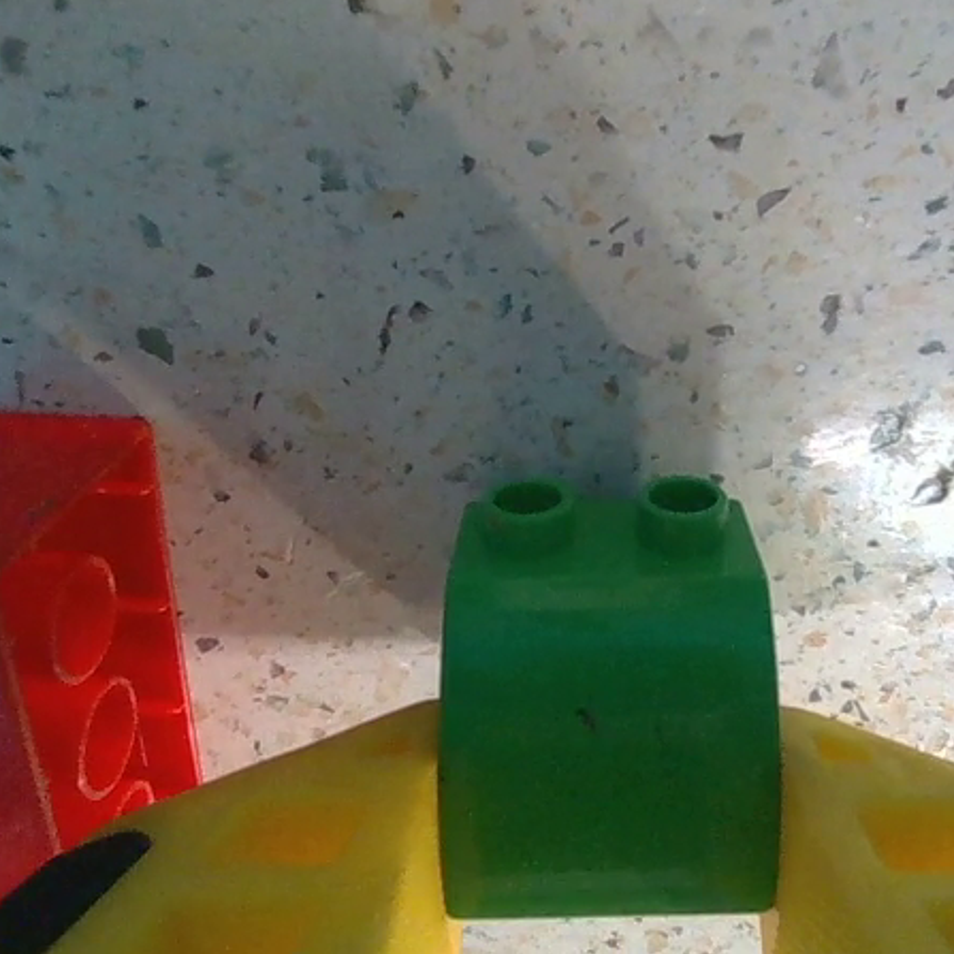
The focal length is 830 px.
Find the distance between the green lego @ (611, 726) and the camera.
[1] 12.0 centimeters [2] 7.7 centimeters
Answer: 2
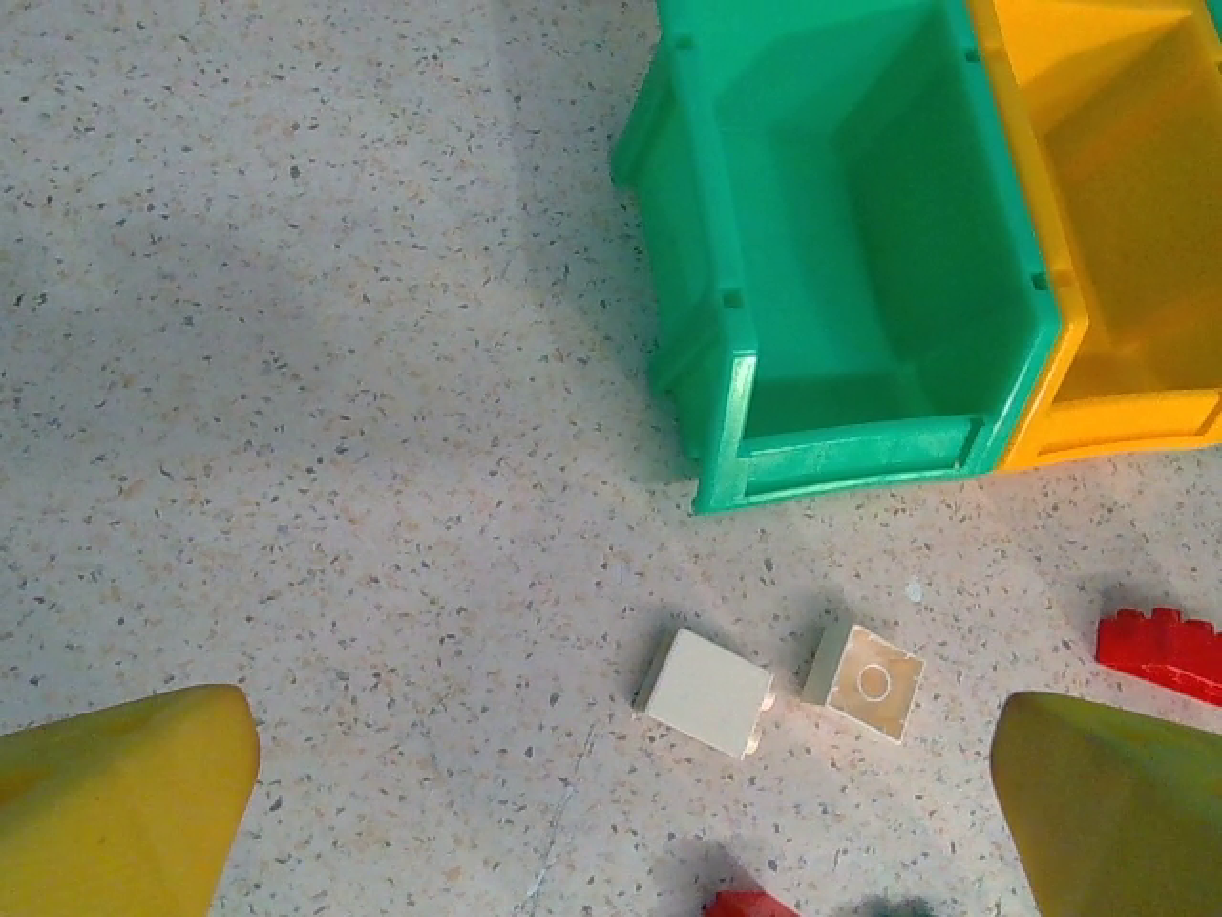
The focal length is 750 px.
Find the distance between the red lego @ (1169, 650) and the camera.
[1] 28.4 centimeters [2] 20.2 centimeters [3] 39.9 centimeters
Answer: 1
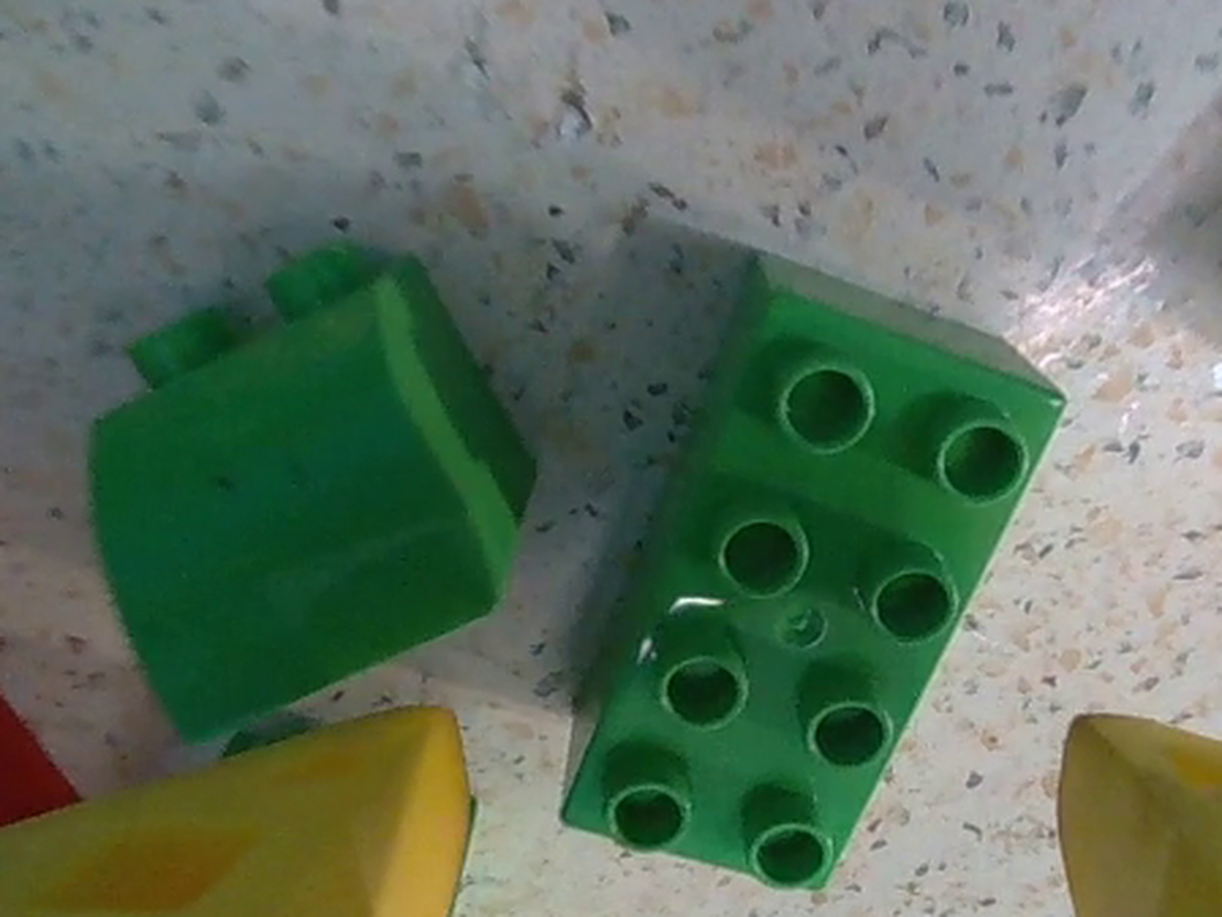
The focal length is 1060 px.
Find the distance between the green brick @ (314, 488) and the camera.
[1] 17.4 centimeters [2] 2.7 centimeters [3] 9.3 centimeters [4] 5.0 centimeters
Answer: 3
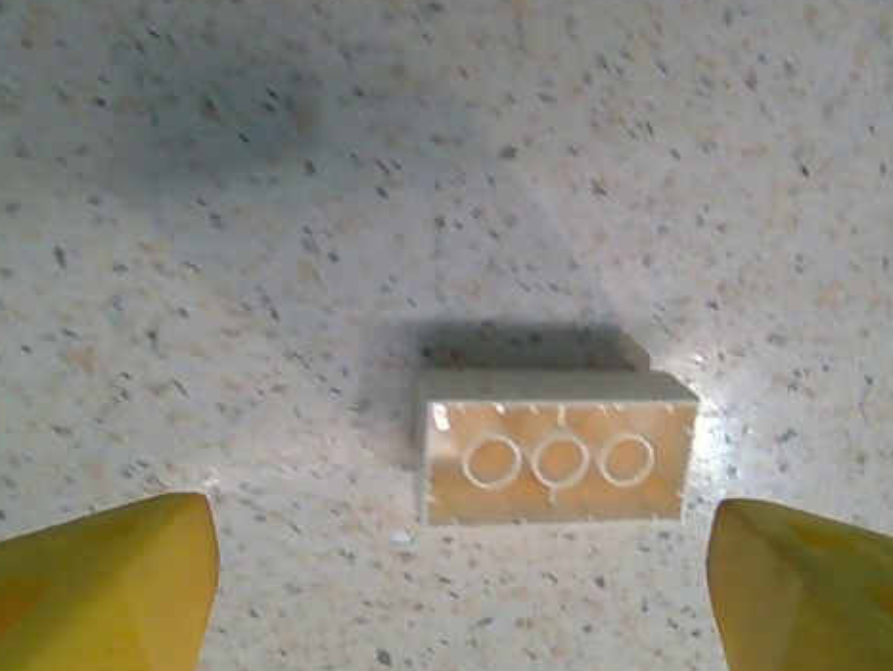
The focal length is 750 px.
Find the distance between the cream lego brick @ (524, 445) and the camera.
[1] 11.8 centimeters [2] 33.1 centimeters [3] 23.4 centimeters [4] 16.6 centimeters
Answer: 4
